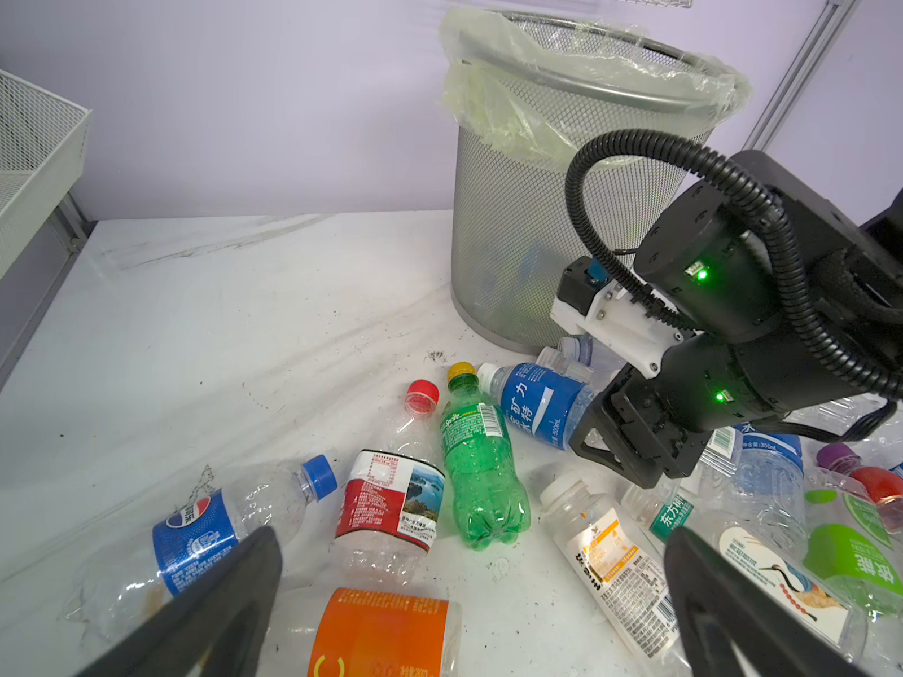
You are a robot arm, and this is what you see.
After rotating the picture half a turn, is the blue-label bottle near (535, 404) on the right or left of the orange-label bottle near (383, 633)?
Answer: left
Suppose the blue-label bottle near (535, 404) were placed in the orange-label bottle near (383, 633)'s spot. Would it appear larger in the camera image than it does now?
Answer: yes
To keep clear of the blue-label bottle near (535, 404), which way should the gripper head, right or left, from the camera's view?
Answer: left
In the camera's view, would moving the gripper a little to the right bring it sideways nearer to the orange-label bottle near (383, 633)?
Answer: no
